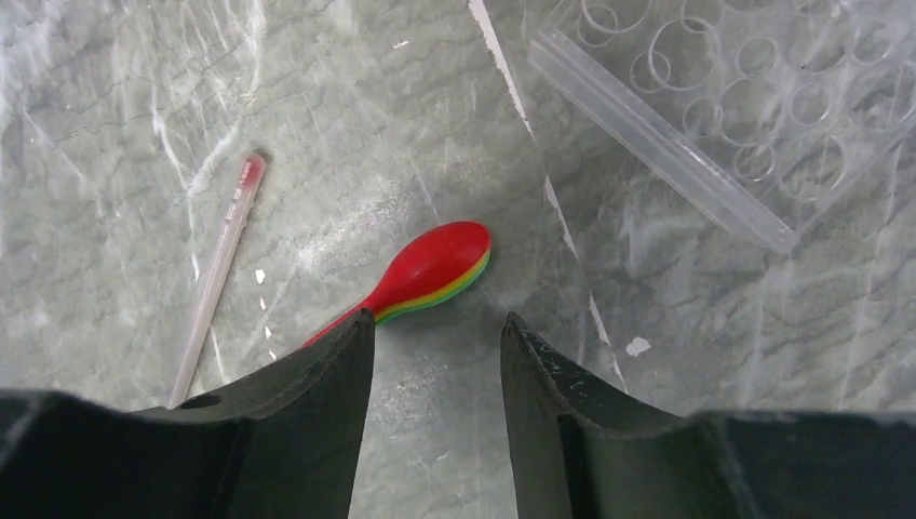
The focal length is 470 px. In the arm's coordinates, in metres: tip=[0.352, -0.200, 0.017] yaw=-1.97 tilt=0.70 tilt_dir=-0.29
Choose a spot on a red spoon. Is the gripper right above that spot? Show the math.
Red spoon: at (432, 270)
Going straight down, the gripper lands at: (440, 311)
Offset right in the image ≈ 0.000 m
Offset up in the image ≈ 0.016 m
Image right, in the arm's axes = (cos(yaw), sin(yaw)) = (cos(-1.97), sin(-1.97)) = (-0.389, -0.921)
Image up, in the arm's axes = (-sin(yaw), cos(yaw)) = (0.921, -0.389)
Move = offset right * image right + offset up * image up = 0.000 * (-0.389, -0.921) + 0.016 * (0.921, -0.389) = (0.015, -0.006) m
Target = tip + move = (0.352, -0.200) + (0.015, -0.006) = (0.367, -0.206) m
Distance to move = sqrt(0.015^2 + (-0.006)^2) = 0.016 m
Lined up (within 0.02 m)? 0.016 < 0.02, so yes
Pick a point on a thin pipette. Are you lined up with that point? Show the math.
Thin pipette: at (216, 270)
Going straight down, the gripper lands at: (440, 311)
Offset right in the image ≈ -0.078 m
Offset up in the image ≈ 0.012 m
Image right, in the arm's axes = (cos(yaw), sin(yaw)) = (cos(-1.97), sin(-1.97)) = (-0.389, -0.921)
Image up, in the arm's axes = (-sin(yaw), cos(yaw)) = (0.921, -0.389)
Move = offset right * image right + offset up * image up = -0.078 * (-0.389, -0.921) + 0.012 * (0.921, -0.389) = (0.041, 0.067) m
Target = tip + move = (0.352, -0.200) + (0.041, 0.067) = (0.393, -0.133) m
Distance to move = sqrt(0.041^2 + 0.067^2) = 0.079 m
Lined up (within 0.02 m)? 0.079 >= 0.02, so no
